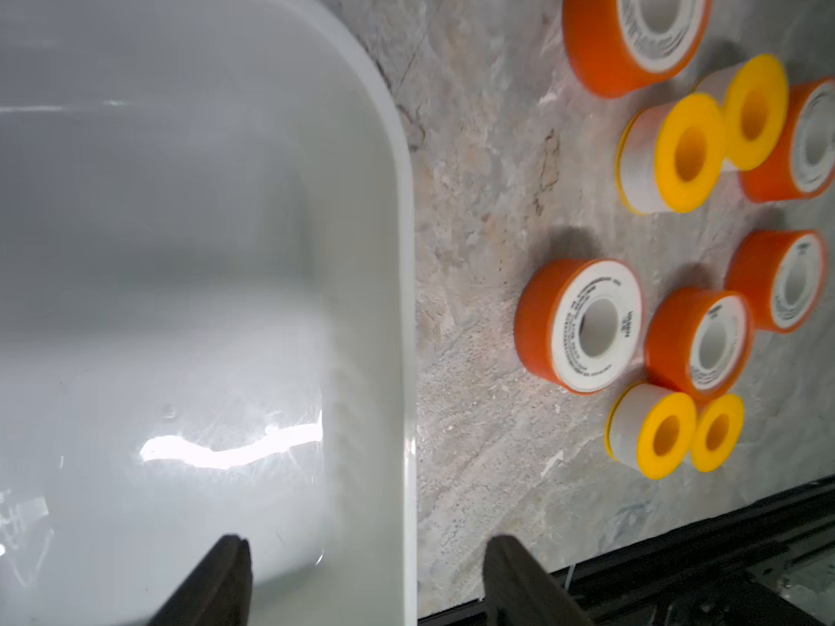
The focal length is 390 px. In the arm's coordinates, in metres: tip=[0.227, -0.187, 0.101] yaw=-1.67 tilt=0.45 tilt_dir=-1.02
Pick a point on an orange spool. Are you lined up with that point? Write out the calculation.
Orange spool: at (633, 23)
Spot straight below the gripper: (297, 406)
Gap right in the image ~ 0.158 m
Gap up in the image ~ 0.162 m
Image right, in the arm's axes = (cos(yaw), sin(yaw)) = (cos(-1.67), sin(-1.67)) = (-0.099, -0.995)
Image up, in the arm's axes = (-sin(yaw), cos(yaw)) = (0.995, -0.099)
Move = gap right * image right + gap up * image up = 0.158 * (-0.099, -0.995) + 0.162 * (0.995, -0.099) = (0.146, -0.173) m
Goal = tip + move = (0.227, -0.187) + (0.146, -0.173) = (0.373, -0.360) m
Length of the move = sqrt(0.146**2 + (-0.173)**2) = 0.226 m
Lined up (within 0.02 m)? 0.226 >= 0.02, so no
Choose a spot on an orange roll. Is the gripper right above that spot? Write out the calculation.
Orange roll: at (779, 263)
Spot straight below the gripper: (297, 406)
Gap right in the image ~ 0.325 m
Gap up in the image ~ 0.056 m
Image right, in the arm's axes = (cos(yaw), sin(yaw)) = (cos(-1.67), sin(-1.67)) = (-0.099, -0.995)
Image up, in the arm's axes = (-sin(yaw), cos(yaw)) = (0.995, -0.099)
Move = gap right * image right + gap up * image up = 0.325 * (-0.099, -0.995) + 0.056 * (0.995, -0.099) = (0.024, -0.329) m
Goal = tip + move = (0.227, -0.187) + (0.024, -0.329) = (0.251, -0.516) m
Length of the move = sqrt(0.024**2 + (-0.329)**2) = 0.330 m
Lined up (within 0.02 m)? 0.330 >= 0.02, so no
